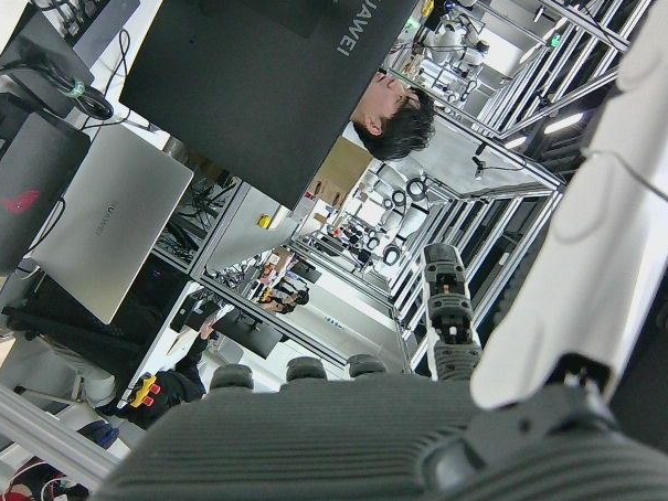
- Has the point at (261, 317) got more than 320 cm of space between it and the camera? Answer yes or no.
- no
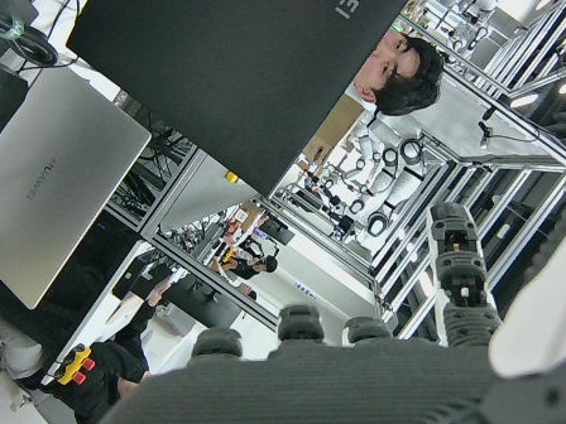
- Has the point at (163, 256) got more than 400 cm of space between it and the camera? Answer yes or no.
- no
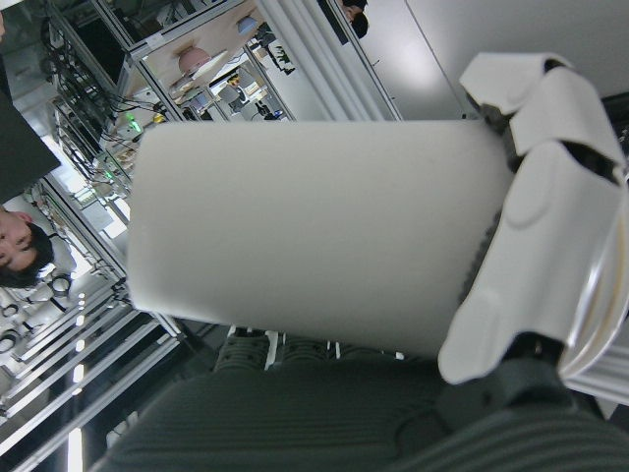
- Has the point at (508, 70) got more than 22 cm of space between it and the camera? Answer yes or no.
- no
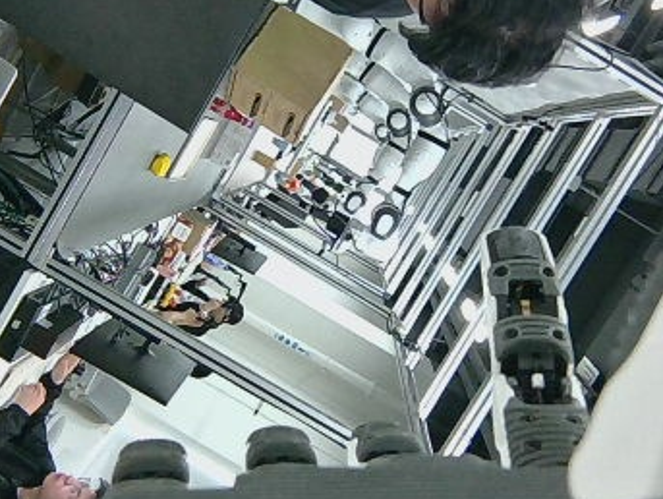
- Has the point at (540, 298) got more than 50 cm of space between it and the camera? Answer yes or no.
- no
